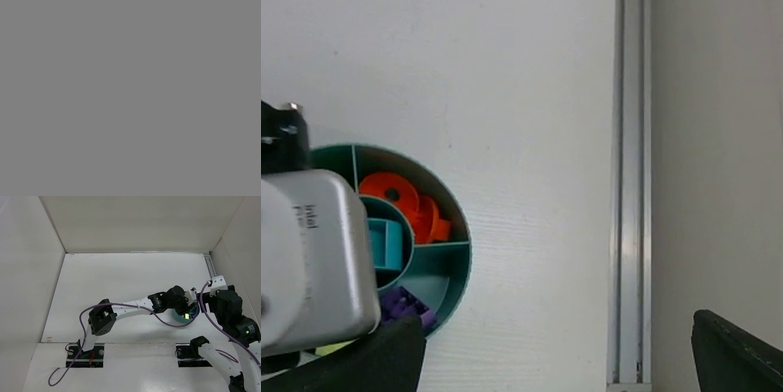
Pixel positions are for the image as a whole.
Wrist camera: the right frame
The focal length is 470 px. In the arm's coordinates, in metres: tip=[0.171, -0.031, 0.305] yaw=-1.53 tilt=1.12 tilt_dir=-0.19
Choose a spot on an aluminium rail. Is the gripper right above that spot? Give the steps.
Aluminium rail: pixel (630, 188)
Going straight down, the gripper lands at: (430, 343)
Error right in the picture ~ 0.213 m
Error up in the picture ~ 0.172 m
Picture right, in the arm's axes = (cos(yaw), sin(yaw)) = (cos(-1.53), sin(-1.53)) = (0.041, -0.999)
Picture up, in the arm's axes = (-sin(yaw), cos(yaw)) = (0.999, 0.041)
Move = error right * picture right + error up * picture up = 0.213 * (0.041, -0.999) + 0.172 * (0.999, 0.041) = (0.181, -0.206) m
Target = tip + move = (0.171, -0.031) + (0.181, -0.206) = (0.352, -0.237) m
Distance to move = sqrt(0.181**2 + (-0.206)**2) = 0.274 m
Lined up (within 0.02 m)? 0.274 >= 0.02, so no
